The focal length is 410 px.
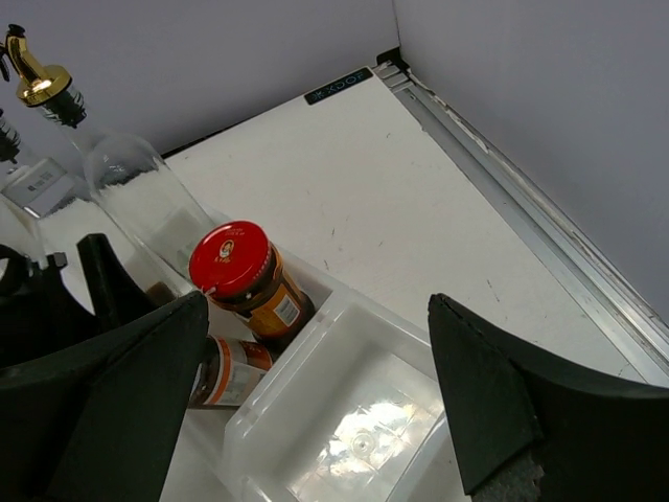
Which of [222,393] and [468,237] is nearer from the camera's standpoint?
[222,393]

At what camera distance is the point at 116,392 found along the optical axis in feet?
0.290

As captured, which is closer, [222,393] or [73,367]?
[73,367]

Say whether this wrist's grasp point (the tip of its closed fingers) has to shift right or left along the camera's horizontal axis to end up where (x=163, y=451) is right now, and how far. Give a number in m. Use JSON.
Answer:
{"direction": "left", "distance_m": 0.041}

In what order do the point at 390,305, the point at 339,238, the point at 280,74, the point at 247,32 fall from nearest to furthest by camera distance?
1. the point at 390,305
2. the point at 339,238
3. the point at 247,32
4. the point at 280,74

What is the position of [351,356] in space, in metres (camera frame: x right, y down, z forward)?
(0.014, 0.085, 0.351)

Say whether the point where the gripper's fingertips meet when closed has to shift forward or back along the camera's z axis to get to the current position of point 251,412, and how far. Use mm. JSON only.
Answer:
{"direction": "forward", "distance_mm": 151}

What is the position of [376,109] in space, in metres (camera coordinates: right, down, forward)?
(0.060, -0.210, 0.580)

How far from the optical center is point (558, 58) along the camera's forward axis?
35.2 centimetres

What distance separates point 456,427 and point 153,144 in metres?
0.690

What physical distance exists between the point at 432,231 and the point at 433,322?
1.006ft

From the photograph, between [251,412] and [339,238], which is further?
[339,238]

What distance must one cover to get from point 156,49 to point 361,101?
11.61 inches

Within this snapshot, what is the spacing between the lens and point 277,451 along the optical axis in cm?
33.1

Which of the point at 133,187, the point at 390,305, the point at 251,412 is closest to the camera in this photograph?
the point at 251,412

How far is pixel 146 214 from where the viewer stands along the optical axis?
34.4 cm

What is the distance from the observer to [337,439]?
1.124 ft

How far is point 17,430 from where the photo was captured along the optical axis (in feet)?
0.201

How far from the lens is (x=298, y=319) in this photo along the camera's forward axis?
0.370m

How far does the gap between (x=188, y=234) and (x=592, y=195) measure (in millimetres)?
386

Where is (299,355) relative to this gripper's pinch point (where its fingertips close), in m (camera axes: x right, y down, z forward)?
(-0.021, 0.058, 0.162)

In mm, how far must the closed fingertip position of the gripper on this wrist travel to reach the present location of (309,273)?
208

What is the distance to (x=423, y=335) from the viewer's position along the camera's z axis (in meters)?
0.300

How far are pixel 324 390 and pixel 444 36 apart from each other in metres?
0.456

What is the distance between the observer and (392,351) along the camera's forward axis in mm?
358

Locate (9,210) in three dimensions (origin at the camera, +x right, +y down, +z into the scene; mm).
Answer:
(-209, -30, 260)

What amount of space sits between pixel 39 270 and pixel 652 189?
439mm
